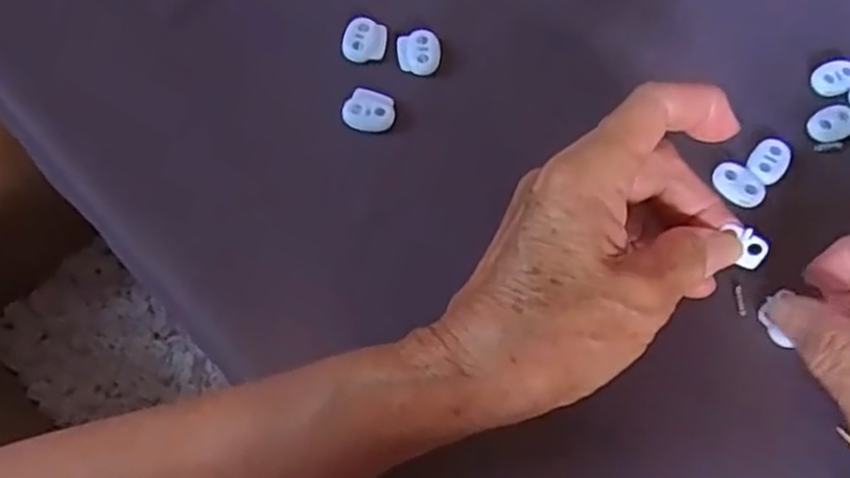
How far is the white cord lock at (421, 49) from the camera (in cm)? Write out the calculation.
Opposite edges: (419, 29), (419, 76)
True span ~ 2.1 cm
Apparent span = 76 - 29 = 47 px
Focal length ~ 730 px
Distance = focal length * true span / apparent span = 730 * 2.1 / 47 = 32.6 cm
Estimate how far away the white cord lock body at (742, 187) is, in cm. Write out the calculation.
Opposite edges: (716, 166), (760, 204)
True span ~ 2.5 cm
Apparent span = sqrt((760 - 716)**2 + (204 - 166)**2) = 58 px
Distance = focal length * true span / apparent span = 730 * 2.5 / 58 = 31.5 cm
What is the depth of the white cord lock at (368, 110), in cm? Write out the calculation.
Opposite edges: (341, 110), (395, 110)
True span ~ 2.4 cm
Apparent span = 395 - 341 = 54 px
Distance = focal length * true span / apparent span = 730 * 2.4 / 54 = 32.4 cm
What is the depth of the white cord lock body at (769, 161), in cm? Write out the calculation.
Opposite edges: (787, 143), (755, 175)
True span ~ 1.9 cm
Apparent span = sqrt((787 - 755)**2 + (175 - 143)**2) = 45 px
Distance = focal length * true span / apparent span = 730 * 1.9 / 45 = 30.8 cm
